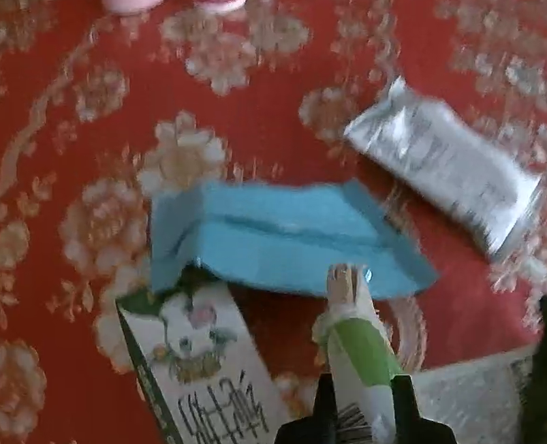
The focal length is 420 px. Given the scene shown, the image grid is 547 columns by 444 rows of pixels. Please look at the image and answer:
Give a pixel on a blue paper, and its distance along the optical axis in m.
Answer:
(274,239), 0.175 m

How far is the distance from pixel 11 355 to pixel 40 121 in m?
0.169

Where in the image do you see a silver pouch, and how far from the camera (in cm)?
(447, 164), 22.8 cm

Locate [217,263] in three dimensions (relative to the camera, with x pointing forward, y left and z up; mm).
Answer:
(159, 21, -15)

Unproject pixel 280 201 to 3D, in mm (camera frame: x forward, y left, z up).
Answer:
(188, -3, 9)

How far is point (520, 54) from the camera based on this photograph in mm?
365

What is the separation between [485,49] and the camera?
357 mm

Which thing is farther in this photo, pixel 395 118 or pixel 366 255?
pixel 395 118

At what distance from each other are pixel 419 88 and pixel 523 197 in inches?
5.00

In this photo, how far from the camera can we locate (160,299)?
0.165 metres

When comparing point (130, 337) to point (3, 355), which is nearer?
point (130, 337)

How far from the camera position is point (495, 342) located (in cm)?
19.7

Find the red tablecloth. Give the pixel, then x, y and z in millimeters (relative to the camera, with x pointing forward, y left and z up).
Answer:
(27, 185), at (242, 163, 30)

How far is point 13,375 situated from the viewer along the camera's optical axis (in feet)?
0.590

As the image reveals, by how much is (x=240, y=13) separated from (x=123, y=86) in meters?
0.130

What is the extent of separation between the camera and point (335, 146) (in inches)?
10.40

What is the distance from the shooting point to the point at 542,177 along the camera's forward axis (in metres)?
0.267

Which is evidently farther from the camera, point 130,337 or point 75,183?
point 75,183

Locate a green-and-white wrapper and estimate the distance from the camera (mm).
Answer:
[362, 362], 103 mm

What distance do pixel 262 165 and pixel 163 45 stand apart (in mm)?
157

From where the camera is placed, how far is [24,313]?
198 mm

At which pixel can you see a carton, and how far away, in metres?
(199, 383), 0.147 metres
